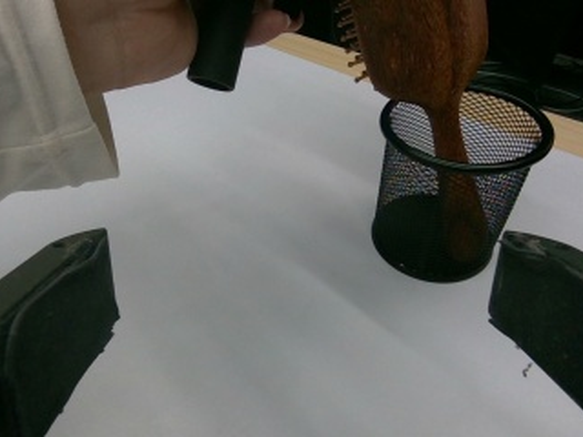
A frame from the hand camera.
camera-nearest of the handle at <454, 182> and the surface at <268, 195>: The handle at <454, 182>
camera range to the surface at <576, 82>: 1.668 m
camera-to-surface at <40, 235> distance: 0.311 m
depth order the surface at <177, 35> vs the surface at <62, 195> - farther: The surface at <62, 195>
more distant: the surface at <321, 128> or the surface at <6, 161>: The surface at <321, 128>
